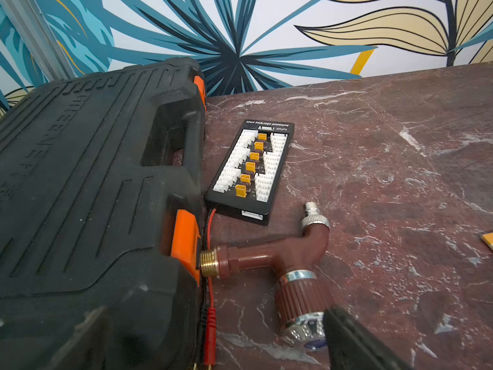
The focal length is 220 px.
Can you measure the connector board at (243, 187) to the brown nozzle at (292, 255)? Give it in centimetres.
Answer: 8.2 cm
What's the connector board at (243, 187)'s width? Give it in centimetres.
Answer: 6.4 cm
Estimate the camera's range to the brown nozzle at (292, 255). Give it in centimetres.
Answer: 16.7 cm
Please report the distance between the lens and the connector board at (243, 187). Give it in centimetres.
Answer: 22.7 cm
